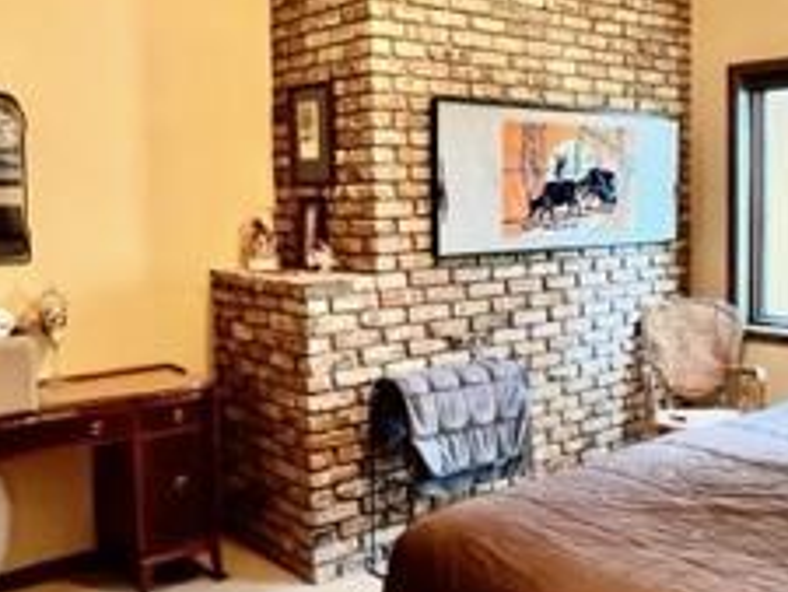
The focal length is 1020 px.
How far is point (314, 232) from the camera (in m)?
4.027
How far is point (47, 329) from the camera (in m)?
3.656
